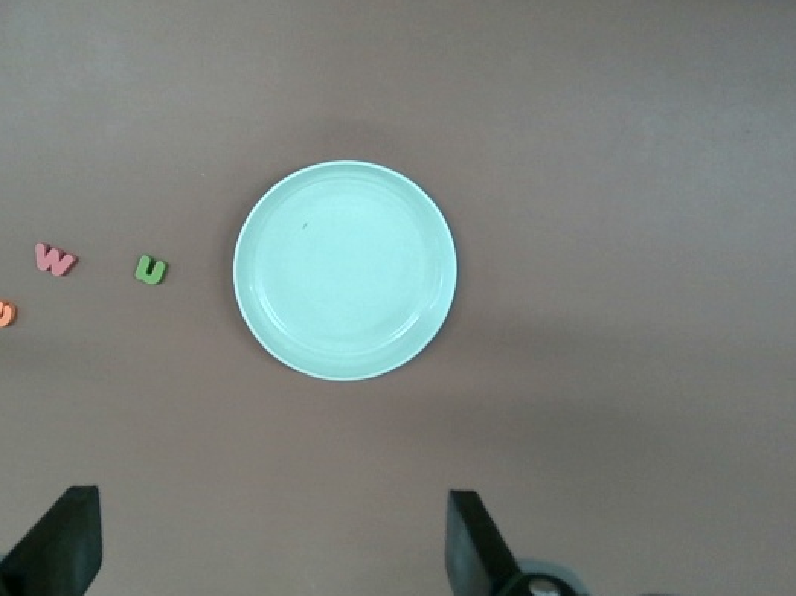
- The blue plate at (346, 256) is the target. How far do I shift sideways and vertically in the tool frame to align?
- right 1.6 inches and up 1.8 inches
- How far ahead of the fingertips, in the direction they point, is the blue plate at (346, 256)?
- 15.3 inches
